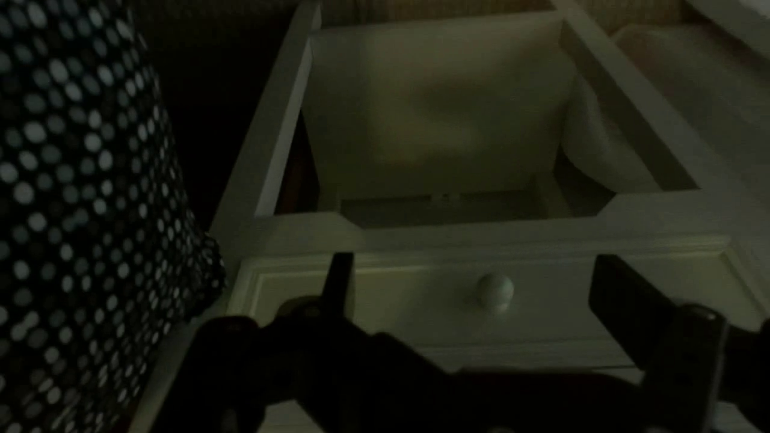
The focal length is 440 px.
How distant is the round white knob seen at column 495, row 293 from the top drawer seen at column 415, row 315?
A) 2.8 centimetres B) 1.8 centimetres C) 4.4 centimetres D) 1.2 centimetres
C)
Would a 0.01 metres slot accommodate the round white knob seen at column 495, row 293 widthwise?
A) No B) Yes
A)
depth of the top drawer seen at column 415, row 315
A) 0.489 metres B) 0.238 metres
B)
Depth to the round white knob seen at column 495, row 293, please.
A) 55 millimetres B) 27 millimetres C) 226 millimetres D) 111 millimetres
C)
